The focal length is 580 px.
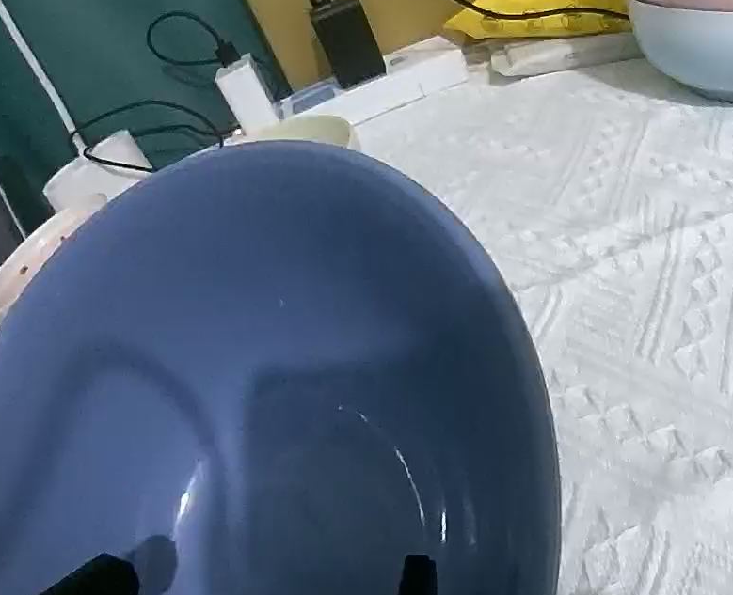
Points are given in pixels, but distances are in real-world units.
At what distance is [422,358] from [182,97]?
441mm

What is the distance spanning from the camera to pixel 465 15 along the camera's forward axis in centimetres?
39.1

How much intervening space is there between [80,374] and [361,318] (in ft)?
0.289

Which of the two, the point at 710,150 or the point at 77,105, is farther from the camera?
the point at 77,105

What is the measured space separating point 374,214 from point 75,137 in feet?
1.411

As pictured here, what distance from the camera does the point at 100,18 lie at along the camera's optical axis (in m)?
0.419

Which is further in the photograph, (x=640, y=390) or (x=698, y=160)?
(x=698, y=160)

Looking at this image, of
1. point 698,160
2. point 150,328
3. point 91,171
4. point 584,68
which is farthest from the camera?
point 91,171

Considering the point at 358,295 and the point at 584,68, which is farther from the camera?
the point at 584,68

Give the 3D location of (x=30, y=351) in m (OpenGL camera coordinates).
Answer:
(-0.099, -0.010, -0.150)

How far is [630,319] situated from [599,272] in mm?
30

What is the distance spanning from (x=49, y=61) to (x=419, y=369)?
0.463 m

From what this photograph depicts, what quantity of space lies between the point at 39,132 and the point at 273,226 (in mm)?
463

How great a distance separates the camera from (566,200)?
260mm

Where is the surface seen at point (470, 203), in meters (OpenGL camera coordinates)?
(0.051, 0.048, -0.288)

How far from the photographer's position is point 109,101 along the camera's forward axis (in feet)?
1.513

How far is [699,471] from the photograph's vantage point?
0.141 metres

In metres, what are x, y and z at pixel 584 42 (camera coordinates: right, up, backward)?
(0.143, 0.188, -0.365)

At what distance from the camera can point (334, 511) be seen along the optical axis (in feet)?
0.508

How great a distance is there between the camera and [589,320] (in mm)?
201

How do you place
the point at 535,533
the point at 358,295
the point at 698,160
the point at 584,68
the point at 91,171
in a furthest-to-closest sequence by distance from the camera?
the point at 91,171, the point at 584,68, the point at 698,160, the point at 358,295, the point at 535,533

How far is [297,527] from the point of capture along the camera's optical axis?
0.517 feet

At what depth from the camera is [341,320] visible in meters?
0.152
